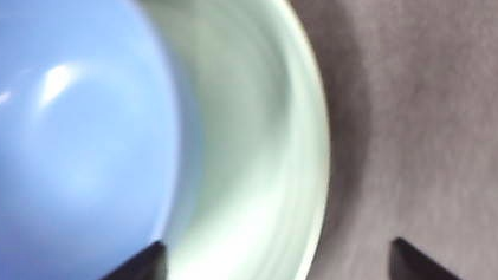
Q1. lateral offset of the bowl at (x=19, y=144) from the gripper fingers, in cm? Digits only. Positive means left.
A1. 11.7

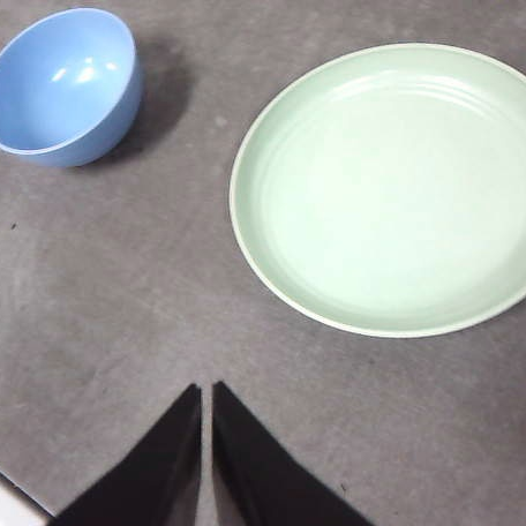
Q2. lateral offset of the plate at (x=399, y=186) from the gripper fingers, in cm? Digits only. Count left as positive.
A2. -12.4

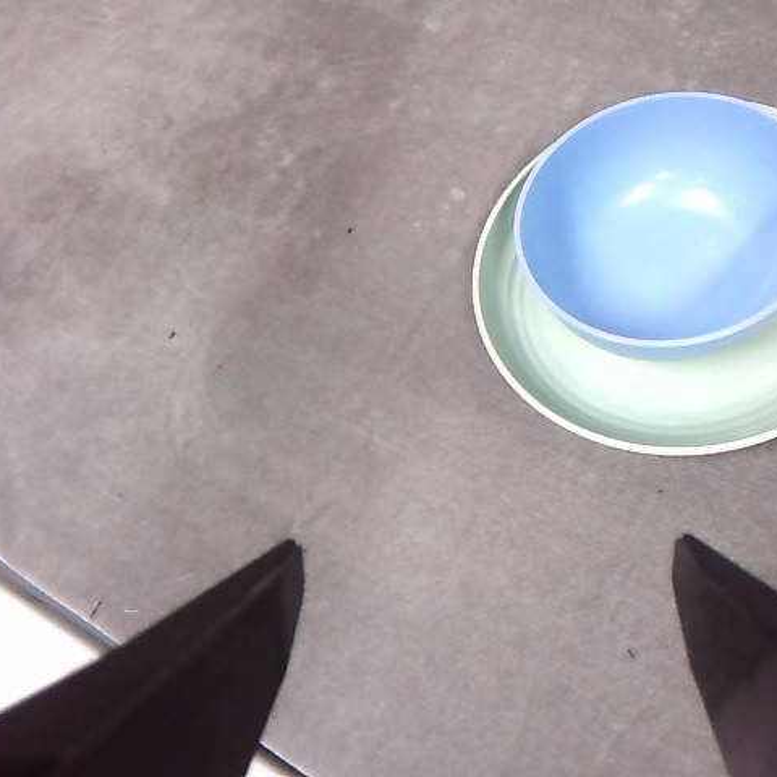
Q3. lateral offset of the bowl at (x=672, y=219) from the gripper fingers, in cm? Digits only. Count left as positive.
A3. -9.7

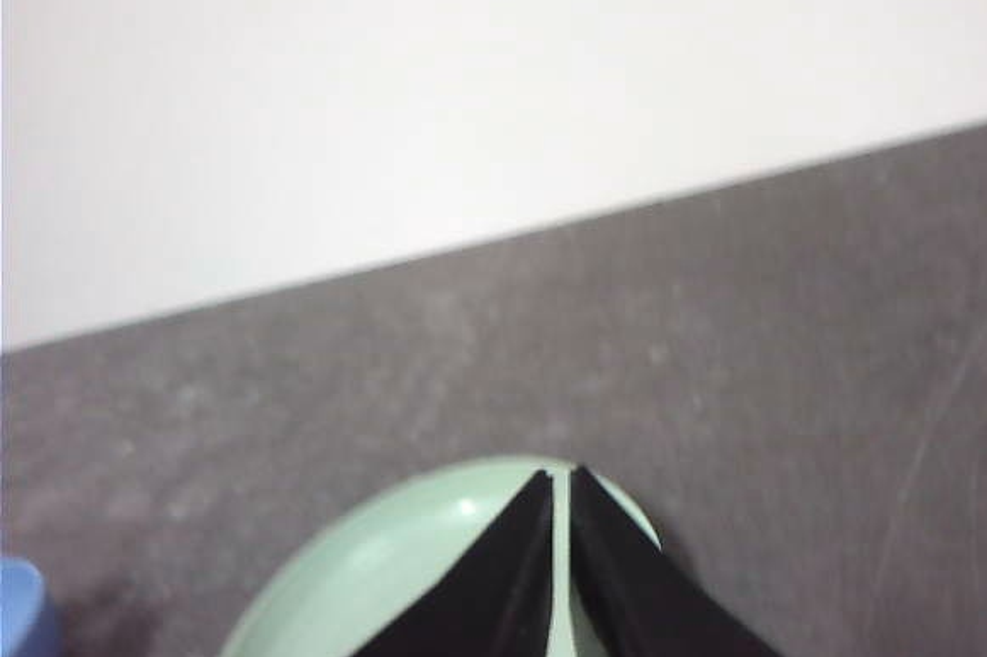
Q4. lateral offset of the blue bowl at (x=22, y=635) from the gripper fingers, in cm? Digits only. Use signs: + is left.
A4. 23.9

